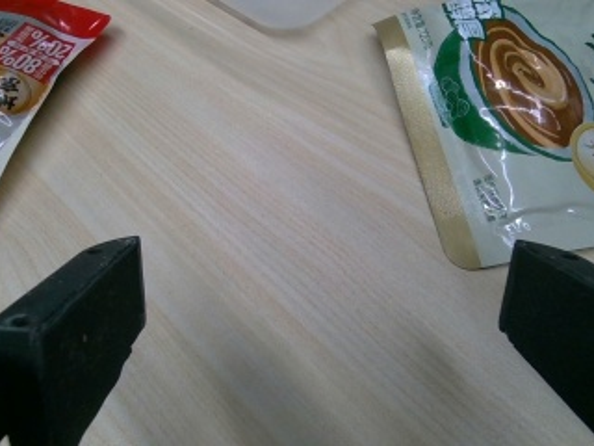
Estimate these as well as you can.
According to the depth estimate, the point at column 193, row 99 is 174 mm from the camera.
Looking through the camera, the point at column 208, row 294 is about 128 mm away.
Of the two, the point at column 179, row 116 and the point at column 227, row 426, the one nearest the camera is the point at column 227, row 426.
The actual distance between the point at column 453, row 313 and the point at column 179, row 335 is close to 84 mm.
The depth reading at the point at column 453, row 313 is 125 mm.
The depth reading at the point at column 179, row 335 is 122 mm.
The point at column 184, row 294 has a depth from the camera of 129 mm.
